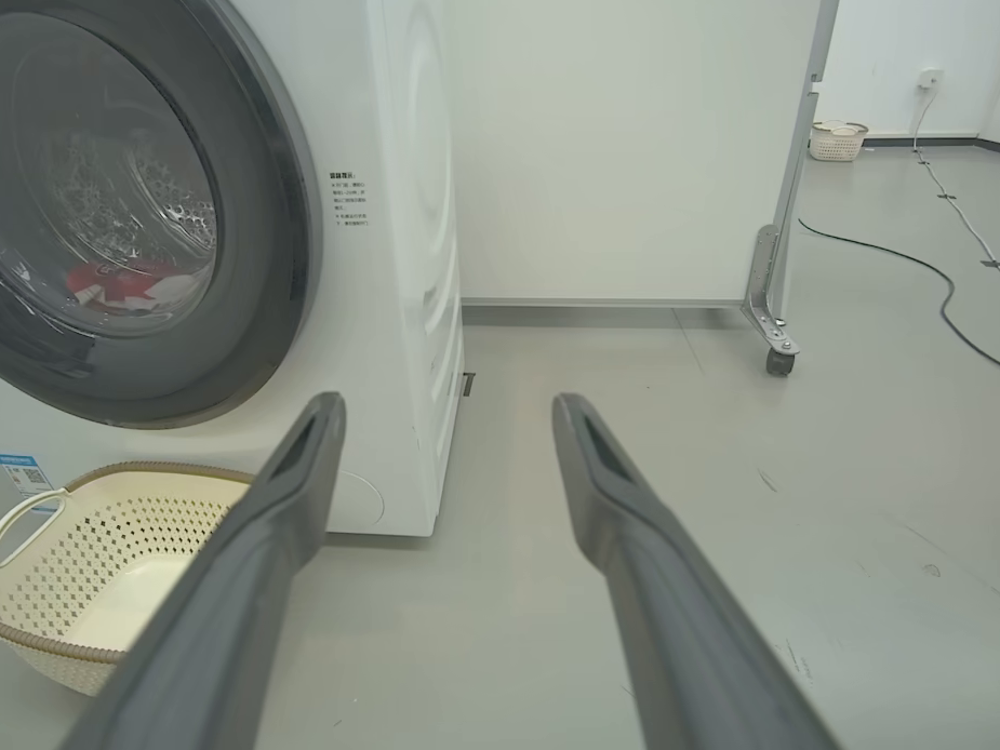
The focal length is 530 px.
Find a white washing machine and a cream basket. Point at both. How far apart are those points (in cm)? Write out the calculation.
White washing machine: pixel (142, 148), depth: about 47.2 cm
Cream basket: pixel (65, 600), depth: about 59.6 cm
Gap across the image: about 48.0 cm
Depth gap = 59.6 - 47.2 = 12.4 cm
Total distance = sqrt(gap across the image^2 + depth gap^2) = sqrt(48.0^2 + 12.4^2) = 49.6 cm
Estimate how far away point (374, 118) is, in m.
0.405
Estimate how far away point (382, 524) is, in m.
0.647
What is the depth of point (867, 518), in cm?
63.4
